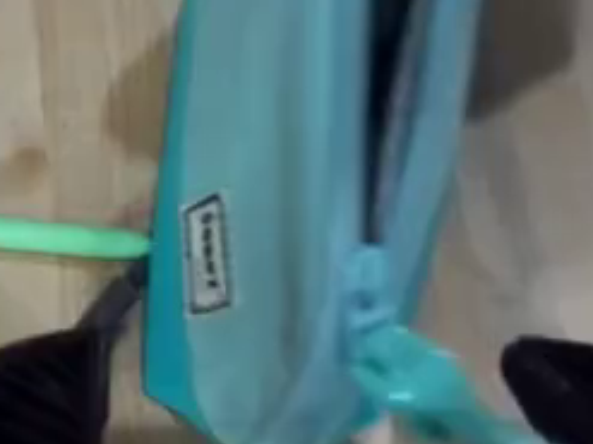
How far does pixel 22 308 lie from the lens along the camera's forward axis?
27.1cm

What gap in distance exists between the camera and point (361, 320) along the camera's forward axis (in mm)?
211

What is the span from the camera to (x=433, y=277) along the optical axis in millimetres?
304

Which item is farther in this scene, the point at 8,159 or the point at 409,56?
the point at 8,159

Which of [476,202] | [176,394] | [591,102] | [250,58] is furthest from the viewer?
[591,102]

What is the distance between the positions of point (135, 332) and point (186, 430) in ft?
0.115

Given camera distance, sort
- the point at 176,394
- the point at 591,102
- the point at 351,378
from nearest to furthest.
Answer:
the point at 351,378
the point at 176,394
the point at 591,102

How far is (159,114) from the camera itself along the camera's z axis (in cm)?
30.3

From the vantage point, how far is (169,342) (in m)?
0.255

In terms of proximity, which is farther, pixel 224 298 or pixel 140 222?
pixel 140 222

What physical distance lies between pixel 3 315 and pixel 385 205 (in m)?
0.131

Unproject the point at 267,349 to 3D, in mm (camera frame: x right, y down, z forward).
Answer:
(-7, 32, 223)

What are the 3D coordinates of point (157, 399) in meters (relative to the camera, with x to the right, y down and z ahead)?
(-0.042, 0.055, 0.264)

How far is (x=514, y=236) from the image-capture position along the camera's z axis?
0.315 meters

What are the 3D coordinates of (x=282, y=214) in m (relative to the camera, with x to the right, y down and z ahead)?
(-0.004, -0.002, 0.225)

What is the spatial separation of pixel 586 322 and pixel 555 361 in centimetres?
13.6

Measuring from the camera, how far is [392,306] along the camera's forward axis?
0.211 metres

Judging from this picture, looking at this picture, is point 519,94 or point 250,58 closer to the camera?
point 250,58

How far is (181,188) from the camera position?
10.13 inches

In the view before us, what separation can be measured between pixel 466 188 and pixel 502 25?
6.5cm

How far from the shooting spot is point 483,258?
310mm

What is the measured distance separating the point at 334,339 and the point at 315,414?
0.020 meters
